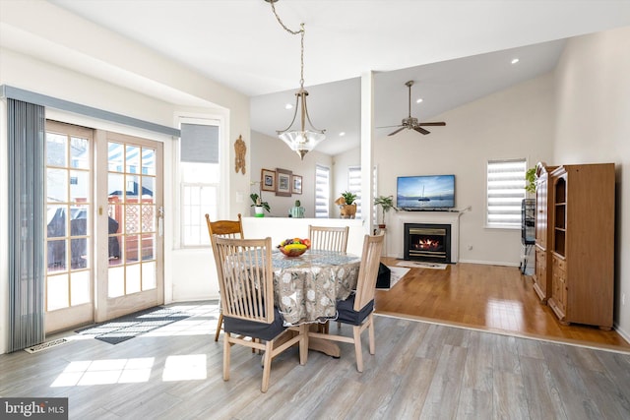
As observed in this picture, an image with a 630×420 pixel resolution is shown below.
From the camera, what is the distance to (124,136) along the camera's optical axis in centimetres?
362

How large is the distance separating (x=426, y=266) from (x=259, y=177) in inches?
150

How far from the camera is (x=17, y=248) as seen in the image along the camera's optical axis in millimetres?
2691

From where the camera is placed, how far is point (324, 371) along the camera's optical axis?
2432 millimetres

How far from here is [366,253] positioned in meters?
2.35

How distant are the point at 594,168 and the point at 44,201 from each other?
517cm

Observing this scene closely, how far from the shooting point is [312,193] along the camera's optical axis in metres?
8.11

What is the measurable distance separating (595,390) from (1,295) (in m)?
4.36

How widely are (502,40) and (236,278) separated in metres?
3.21

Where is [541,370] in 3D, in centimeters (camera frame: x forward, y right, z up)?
(245, 166, -117)

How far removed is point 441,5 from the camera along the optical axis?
8.52 feet

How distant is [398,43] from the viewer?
3.24 meters

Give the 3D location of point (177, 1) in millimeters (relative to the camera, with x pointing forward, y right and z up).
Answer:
(2578, -1057, 1606)

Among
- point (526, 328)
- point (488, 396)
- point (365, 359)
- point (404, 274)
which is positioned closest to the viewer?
point (488, 396)

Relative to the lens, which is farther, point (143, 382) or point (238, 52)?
point (238, 52)

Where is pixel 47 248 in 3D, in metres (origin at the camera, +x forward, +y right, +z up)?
(3.03, -2.41, -0.35)

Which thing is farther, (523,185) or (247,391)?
(523,185)

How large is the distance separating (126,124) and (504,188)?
22.5 feet

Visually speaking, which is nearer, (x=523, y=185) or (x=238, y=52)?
(x=238, y=52)

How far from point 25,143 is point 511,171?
765cm

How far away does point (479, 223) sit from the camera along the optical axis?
280 inches

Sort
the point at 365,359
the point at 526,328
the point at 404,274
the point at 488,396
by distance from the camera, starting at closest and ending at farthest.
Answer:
the point at 488,396 → the point at 365,359 → the point at 526,328 → the point at 404,274

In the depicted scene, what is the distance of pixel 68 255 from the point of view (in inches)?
126
